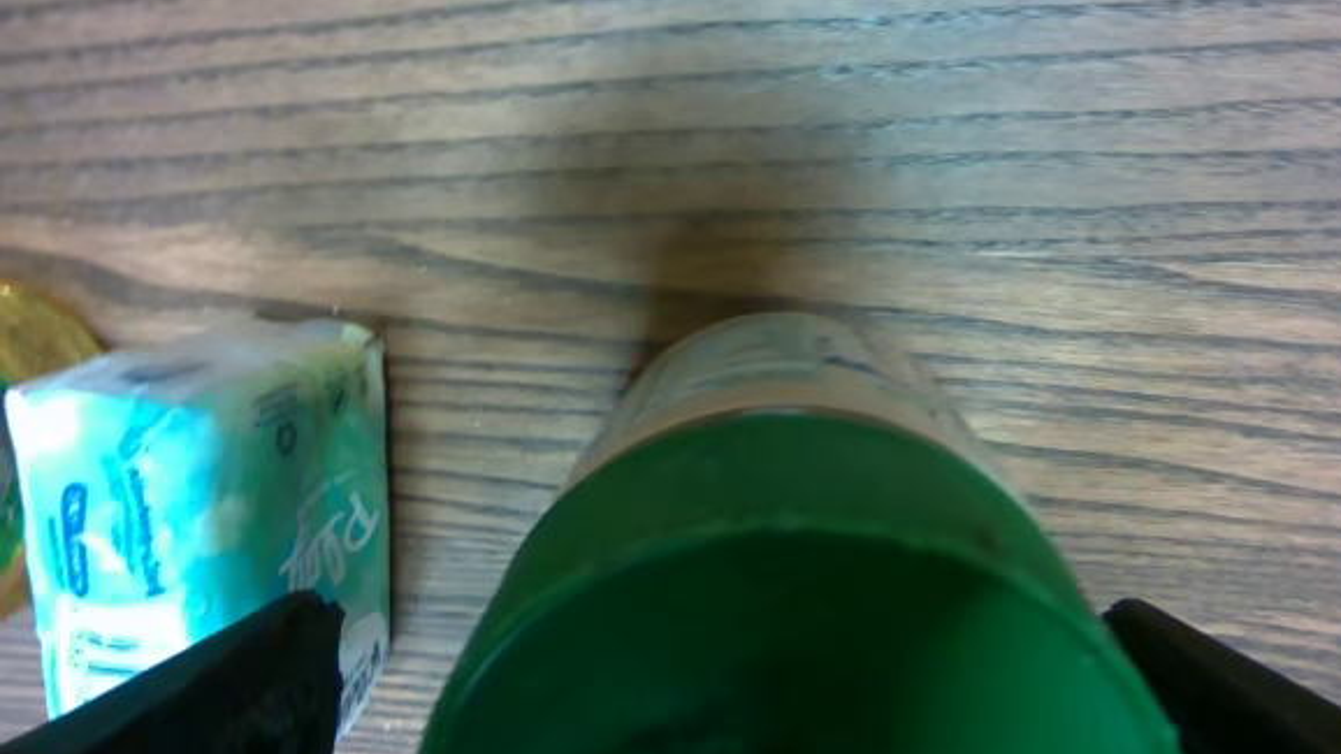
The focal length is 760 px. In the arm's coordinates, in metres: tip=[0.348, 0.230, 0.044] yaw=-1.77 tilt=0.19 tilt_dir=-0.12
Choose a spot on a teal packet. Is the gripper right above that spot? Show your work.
Teal packet: at (203, 441)
Going straight down, the gripper lands at: (740, 479)
Offset right in the picture ~ -0.068 m
Offset up in the picture ~ 0.024 m
Picture right, in the arm's axes = (cos(yaw), sin(yaw)) = (cos(-1.77), sin(-1.77)) = (-0.198, -0.980)
Picture up, in the arm's axes = (-sin(yaw), cos(yaw)) = (0.980, -0.198)
Move = offset right * picture right + offset up * picture up = -0.068 * (-0.198, -0.980) + 0.024 * (0.980, -0.198) = (0.037, 0.062) m
New position = tip + move = (0.348, 0.230) + (0.037, 0.062) = (0.385, 0.292) m
Length of the move = sqrt(0.037**2 + 0.062**2) = 0.072 m
Lined up (within 0.02 m)? 0.072 >= 0.02, so no
